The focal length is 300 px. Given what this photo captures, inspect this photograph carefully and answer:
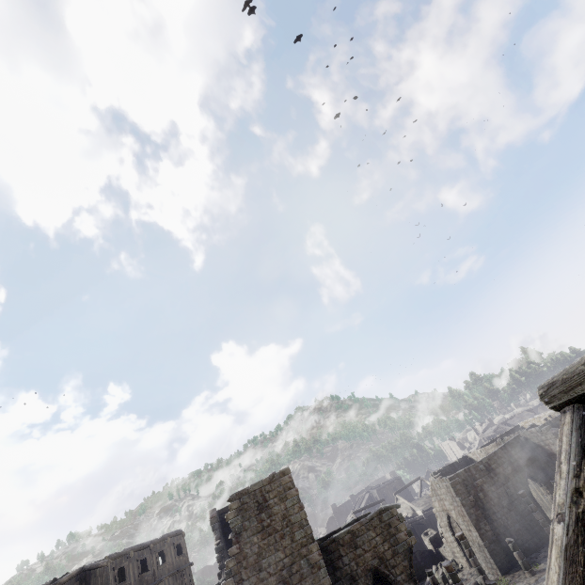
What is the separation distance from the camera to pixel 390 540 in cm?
1906

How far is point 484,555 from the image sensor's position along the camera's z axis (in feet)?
80.7

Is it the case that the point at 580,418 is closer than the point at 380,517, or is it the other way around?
the point at 580,418

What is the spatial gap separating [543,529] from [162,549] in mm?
33465

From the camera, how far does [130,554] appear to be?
24.9 meters

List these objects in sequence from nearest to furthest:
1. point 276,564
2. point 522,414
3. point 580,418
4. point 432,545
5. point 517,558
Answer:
point 580,418 < point 276,564 < point 517,558 < point 432,545 < point 522,414

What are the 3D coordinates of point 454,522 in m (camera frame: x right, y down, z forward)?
(15.19, 21.50, 28.22)

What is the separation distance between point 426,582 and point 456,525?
20.6 feet

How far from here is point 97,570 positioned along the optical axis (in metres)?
23.1

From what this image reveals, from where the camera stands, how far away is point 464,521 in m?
26.1

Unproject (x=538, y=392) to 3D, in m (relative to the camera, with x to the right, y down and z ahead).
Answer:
(3.64, 1.48, 4.45)

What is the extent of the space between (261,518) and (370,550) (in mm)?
7027

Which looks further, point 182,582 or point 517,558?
point 182,582

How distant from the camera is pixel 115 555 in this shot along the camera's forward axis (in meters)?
23.8

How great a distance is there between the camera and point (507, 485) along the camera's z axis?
90.6 feet

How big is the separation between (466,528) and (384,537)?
487 inches

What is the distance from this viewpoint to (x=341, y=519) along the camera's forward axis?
6822 cm

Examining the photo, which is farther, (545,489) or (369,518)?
(545,489)

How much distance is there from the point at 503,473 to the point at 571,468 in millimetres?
33401

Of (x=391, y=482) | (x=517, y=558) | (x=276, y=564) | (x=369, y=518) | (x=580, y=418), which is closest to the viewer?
(x=580, y=418)

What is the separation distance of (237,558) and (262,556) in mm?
1447

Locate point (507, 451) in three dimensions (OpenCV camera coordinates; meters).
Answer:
(21.06, 15.61, 29.49)

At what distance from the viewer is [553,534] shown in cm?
321
